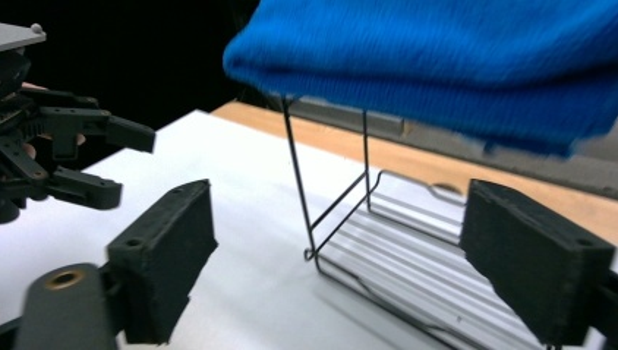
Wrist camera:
Taking depth into account, what's the distance between the point at (315, 240) and the point at (595, 155), in cm? Leave out the unit.
Answer:
152.8
Can you tell if the point at (44, 107) is more than 20 cm away from the camera? Write 1 for yes and 0 for no.
Answer:
1
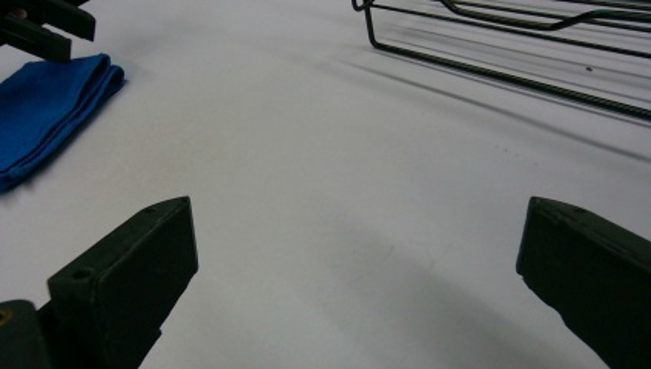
Taking depth into account, what's the distance between the point at (122, 252) and the point at (17, 179), in cm? Leave out the unit.
Answer:
27.3
Can you tell if the point at (395, 123) is more than 42 cm away from the camera? Write 1 for yes and 0 for no.
Answer:
0
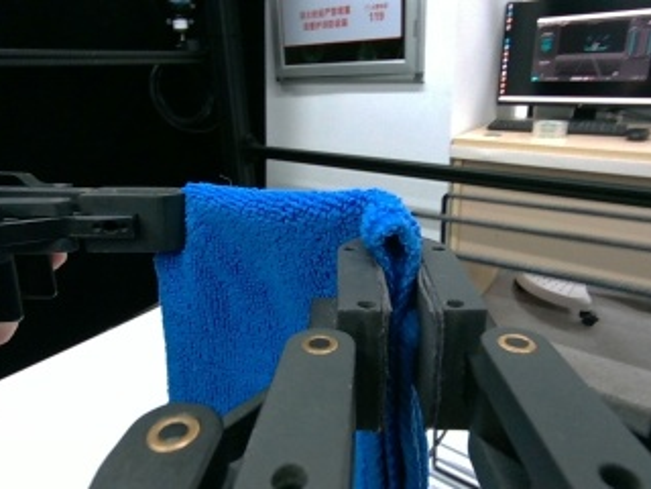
Taking depth into account, what's the distance between the point at (649, 339) and the point at (275, 302), in cm? Leave out the unit.
Answer:
188.2
Can you tell if the point at (649, 339) is more than 100 cm away from the camera? Write 1 for yes and 0 for no.
Answer:
1
